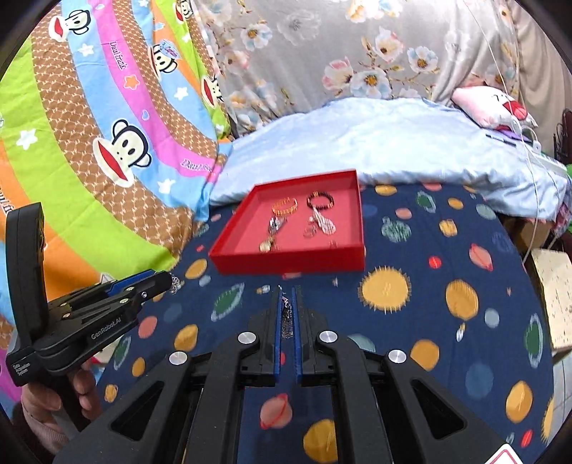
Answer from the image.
Input: Say how far pixel (404, 350) is from pixel (358, 422). Answer in centimeters. Just the number.
Output: 20.0
Input: Say how far pixel (287, 192) is from pixel (230, 286). Answer in centimeters. Just the number.
Output: 26.4
Input: Say how far pixel (368, 421) is from pixel (244, 185). Answer in centimeters. Just the number.
Output: 56.5
Input: How much farther from the viewer is pixel (404, 350) than pixel (368, 421)? Answer in centimeters. Just the number.
Output: 15.3
